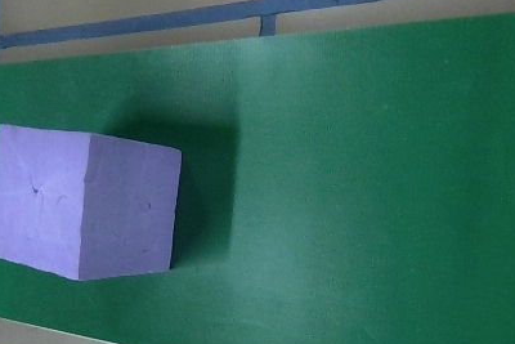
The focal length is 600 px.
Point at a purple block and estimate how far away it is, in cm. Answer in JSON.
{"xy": [81, 210], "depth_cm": 24.2}
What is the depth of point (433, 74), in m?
0.222
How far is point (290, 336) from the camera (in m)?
0.258
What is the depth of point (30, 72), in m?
0.334
